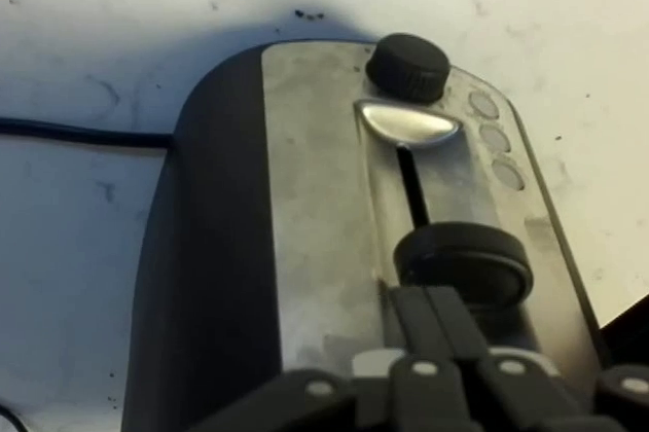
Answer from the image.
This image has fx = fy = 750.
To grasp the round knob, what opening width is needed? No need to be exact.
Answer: ~27 millimeters.
